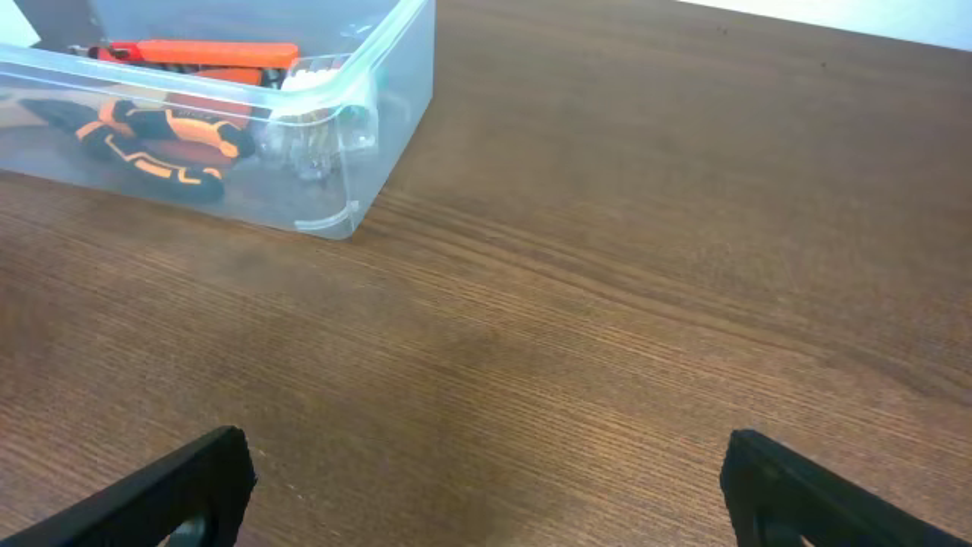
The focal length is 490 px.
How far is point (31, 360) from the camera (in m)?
0.23
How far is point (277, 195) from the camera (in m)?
0.27
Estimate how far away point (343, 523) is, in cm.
19.2
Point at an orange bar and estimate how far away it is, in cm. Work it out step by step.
Position in the image: (184, 52)
Edges: (140, 52), (298, 56)
Apparent size = √((298 − 140)² + (56 − 52)²) = 158 px
Actual size ≈ 12.3 cm
Depth = focal length × actual size / apparent size = 490 × 12.3 / 158 = 38.1 cm
